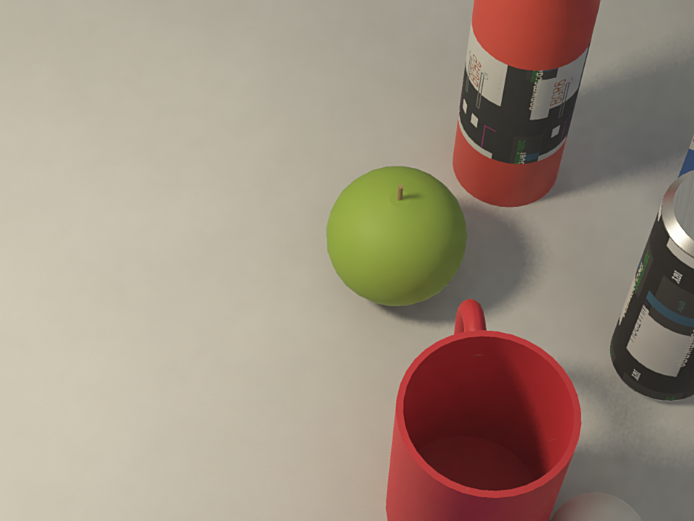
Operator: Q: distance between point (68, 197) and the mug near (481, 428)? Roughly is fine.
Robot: about 264 mm
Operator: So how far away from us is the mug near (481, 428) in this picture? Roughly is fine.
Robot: about 658 mm
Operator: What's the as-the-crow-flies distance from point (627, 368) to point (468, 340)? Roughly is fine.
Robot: about 126 mm
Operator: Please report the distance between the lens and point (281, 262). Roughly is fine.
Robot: about 726 mm
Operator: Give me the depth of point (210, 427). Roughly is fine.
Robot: about 672 mm
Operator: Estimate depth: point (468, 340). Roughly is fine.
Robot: about 585 mm
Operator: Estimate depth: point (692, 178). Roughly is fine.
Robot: about 594 mm
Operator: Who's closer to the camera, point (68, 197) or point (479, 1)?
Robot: point (479, 1)
